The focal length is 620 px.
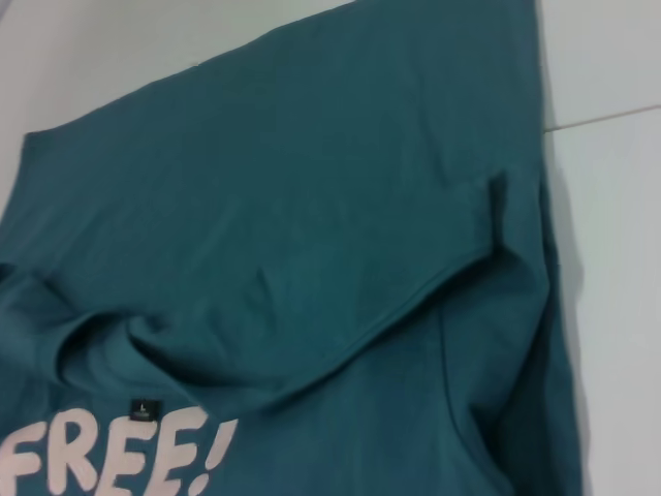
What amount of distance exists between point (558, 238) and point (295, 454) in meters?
0.170

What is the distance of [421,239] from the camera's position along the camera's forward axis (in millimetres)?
348

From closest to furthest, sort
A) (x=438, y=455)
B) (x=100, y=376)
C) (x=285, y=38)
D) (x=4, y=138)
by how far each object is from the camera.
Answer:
1. (x=438, y=455)
2. (x=100, y=376)
3. (x=285, y=38)
4. (x=4, y=138)

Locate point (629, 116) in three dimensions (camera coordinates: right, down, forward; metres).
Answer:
(0.151, -0.069, 0.326)

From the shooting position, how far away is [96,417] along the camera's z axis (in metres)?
0.403

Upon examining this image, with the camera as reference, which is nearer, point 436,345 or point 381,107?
point 436,345

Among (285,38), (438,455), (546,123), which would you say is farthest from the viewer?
(285,38)

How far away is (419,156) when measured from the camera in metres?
0.382

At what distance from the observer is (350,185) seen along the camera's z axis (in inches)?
15.74

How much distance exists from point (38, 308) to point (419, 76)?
1.118 feet

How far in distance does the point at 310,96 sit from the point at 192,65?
17.7 cm

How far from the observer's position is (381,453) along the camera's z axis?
11.42 inches

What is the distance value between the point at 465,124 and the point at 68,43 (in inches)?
23.43

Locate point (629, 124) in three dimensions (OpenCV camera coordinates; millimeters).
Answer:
(150, -64, 323)

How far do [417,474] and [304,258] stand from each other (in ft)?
0.510

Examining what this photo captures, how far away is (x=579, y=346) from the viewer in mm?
279

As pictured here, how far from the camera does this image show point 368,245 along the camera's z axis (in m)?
0.366

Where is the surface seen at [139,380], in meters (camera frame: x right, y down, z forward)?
(-0.123, 0.081, 0.392)

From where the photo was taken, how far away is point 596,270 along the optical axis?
0.293 m

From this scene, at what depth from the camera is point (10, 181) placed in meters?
0.659

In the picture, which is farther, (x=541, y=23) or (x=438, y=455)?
(x=541, y=23)

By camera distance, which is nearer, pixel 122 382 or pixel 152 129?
pixel 122 382

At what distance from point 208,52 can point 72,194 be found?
18.1 cm
